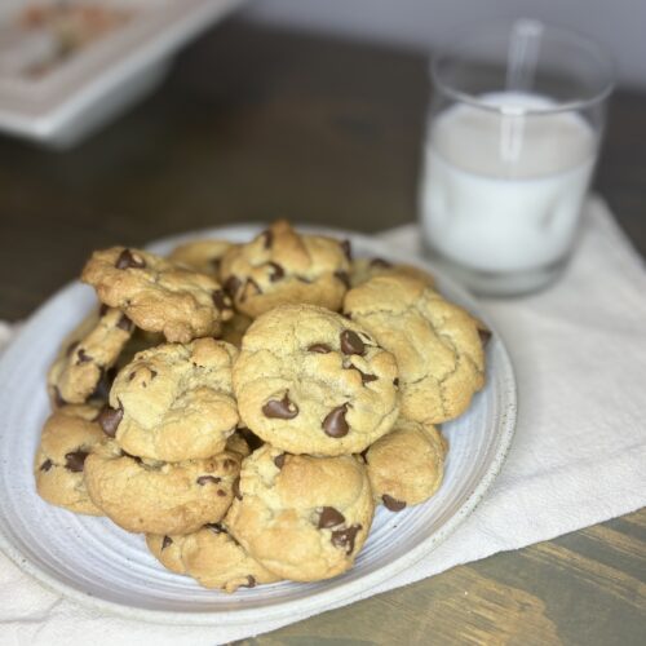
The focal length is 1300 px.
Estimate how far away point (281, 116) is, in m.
0.73
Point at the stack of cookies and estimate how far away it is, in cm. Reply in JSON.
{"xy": [256, 403], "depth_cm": 44.4}
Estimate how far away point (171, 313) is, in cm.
47.5
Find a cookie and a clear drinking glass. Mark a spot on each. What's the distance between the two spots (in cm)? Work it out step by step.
Cookie: at (314, 383), depth ≈ 45.6 cm
Clear drinking glass: at (510, 151), depth ≈ 55.4 cm
Difference in the image plane ≈ 12.5 cm
Depth difference = 55.4 - 45.6 = 9.8 cm
Total distance = sqrt(difference in the image plane^2 + depth difference^2) = sqrt(12.5^2 + 9.8^2) = 15.9 cm
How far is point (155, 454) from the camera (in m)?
0.45
